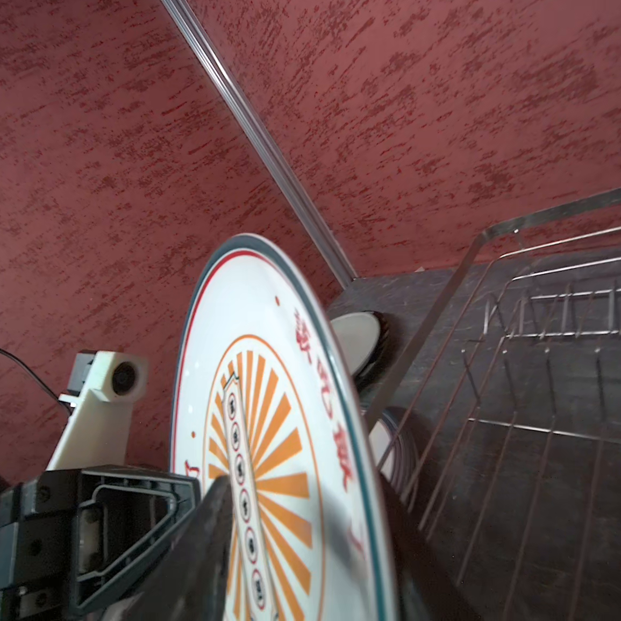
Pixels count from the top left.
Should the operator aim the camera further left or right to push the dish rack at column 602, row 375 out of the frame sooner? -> left
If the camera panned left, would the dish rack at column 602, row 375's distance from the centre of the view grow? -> yes
